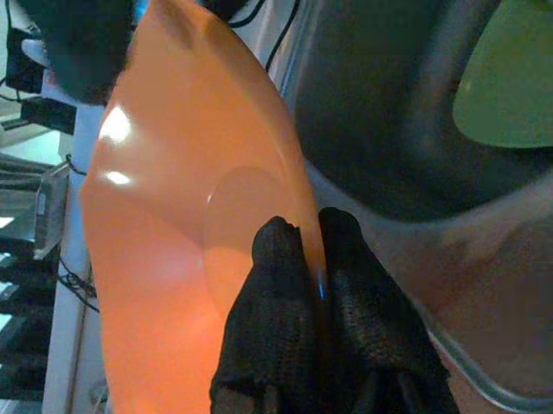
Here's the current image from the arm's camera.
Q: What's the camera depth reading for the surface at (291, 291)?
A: The depth of the surface at (291, 291) is 2.6 inches.
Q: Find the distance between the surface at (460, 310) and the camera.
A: The surface at (460, 310) lies at roughly 4.6 inches from the camera.
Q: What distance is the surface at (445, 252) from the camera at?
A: The distance between the lens and the surface at (445, 252) is 5.1 inches.
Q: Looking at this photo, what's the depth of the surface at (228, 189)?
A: The z-distance from the camera to the surface at (228, 189) is 7.0 inches.
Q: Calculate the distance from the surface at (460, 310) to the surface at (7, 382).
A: The estimated distance from the surface at (7, 382) to the surface at (460, 310) is 31.5 inches.
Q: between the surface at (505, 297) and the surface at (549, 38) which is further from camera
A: When the surface at (505, 297) and the surface at (549, 38) are compared by camera distance, the farther is the surface at (549, 38).
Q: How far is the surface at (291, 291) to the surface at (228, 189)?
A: distance from the surface at (291, 291) to the surface at (228, 189) is roughly 4.7 inches
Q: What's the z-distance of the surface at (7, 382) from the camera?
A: The surface at (7, 382) sits 24.6 inches from the camera.
